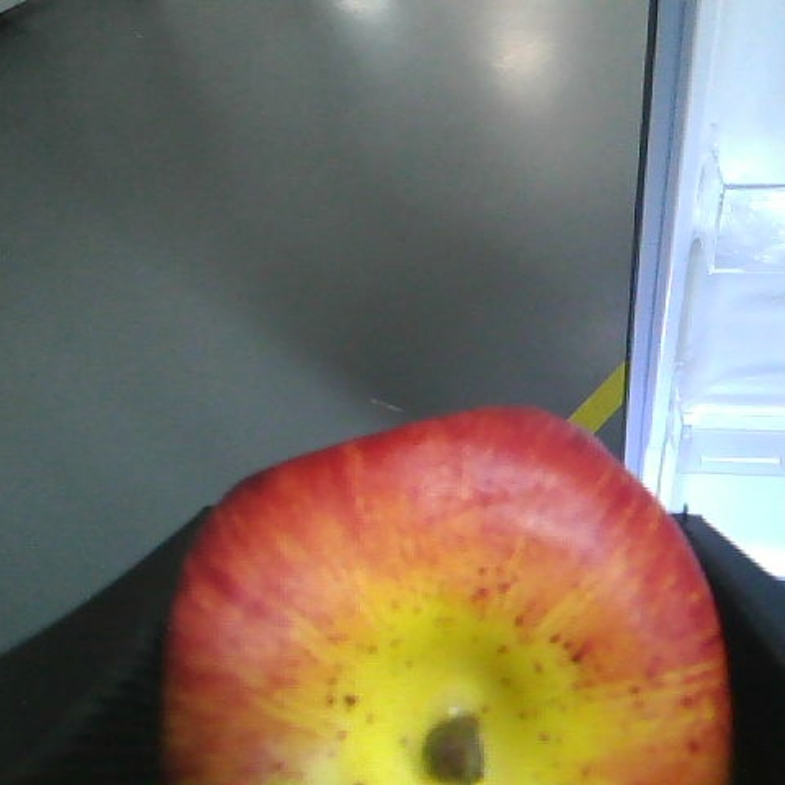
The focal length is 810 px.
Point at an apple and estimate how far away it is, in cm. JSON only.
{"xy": [452, 597], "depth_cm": 8.8}
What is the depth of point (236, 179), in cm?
205.5
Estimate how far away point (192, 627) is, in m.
0.086
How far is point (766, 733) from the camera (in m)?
0.084
